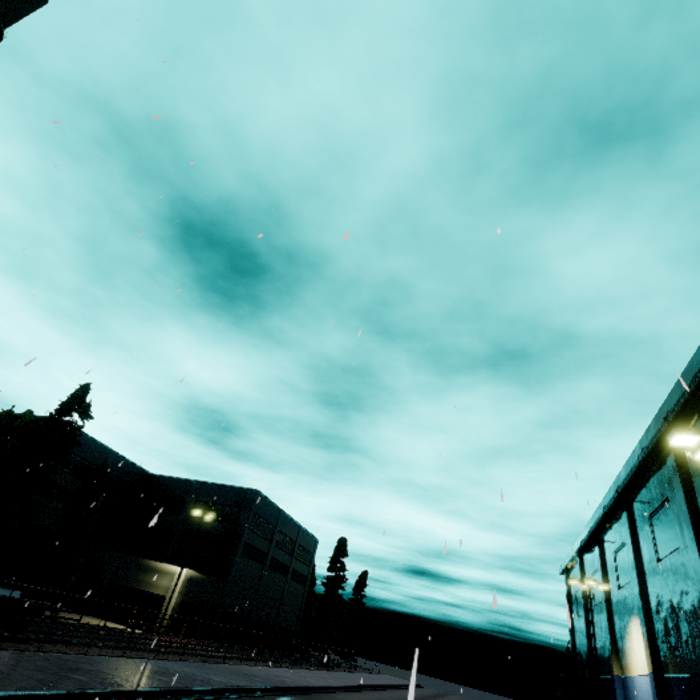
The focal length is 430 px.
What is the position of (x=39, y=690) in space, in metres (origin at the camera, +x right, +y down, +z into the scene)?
(-8.73, 9.49, 12.35)

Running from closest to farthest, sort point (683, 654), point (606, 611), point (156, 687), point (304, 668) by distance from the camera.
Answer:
point (156, 687) < point (683, 654) < point (606, 611) < point (304, 668)

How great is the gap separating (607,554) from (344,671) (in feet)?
119

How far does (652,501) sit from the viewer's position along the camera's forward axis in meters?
26.3

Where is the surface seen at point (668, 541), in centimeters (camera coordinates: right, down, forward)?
(1767, 1056, 2431)

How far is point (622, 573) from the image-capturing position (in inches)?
1295

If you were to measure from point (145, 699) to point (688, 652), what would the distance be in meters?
24.7

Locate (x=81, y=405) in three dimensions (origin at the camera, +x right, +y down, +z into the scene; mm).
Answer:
(-20320, 4136, 32212)

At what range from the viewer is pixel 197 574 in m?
42.5

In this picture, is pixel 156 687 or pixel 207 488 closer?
pixel 156 687

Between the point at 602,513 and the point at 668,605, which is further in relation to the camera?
the point at 602,513

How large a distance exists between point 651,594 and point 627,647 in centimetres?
791

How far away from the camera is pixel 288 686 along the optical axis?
26.8m

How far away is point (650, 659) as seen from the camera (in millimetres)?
25449

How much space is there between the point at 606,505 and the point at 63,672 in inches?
1248

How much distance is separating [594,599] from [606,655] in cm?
519

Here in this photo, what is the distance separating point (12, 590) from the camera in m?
16.9

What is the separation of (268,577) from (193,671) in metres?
35.7

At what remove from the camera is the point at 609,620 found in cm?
3459

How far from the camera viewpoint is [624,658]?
3190 cm

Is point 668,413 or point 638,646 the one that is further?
point 638,646

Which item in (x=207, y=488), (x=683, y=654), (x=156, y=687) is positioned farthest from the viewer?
(x=207, y=488)

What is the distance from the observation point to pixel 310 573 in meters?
68.6
